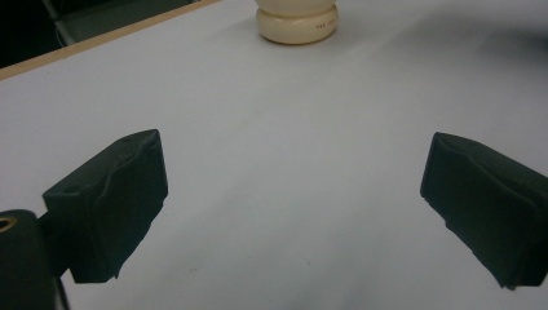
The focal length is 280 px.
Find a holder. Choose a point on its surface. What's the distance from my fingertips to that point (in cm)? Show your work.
Where the fingertips would meet: at (286, 142), depth ≈ 10.8 cm
Holder: at (297, 22), depth ≈ 31.6 cm
Forward = object depth - fingertip depth = 31.6 - 10.8 = 20.8 cm
Right of the fingertips ≈ 2.2 cm
Down from the fingertips ≈ -14.5 cm
Distance = sqrt(forward^2 + right^2 + down^2) = sqrt(20.8^2 + 2.2^2 + (-14.5)^2) = 25.5 cm
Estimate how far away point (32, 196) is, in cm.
19.7
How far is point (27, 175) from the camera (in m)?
0.21
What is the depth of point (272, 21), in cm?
32.8
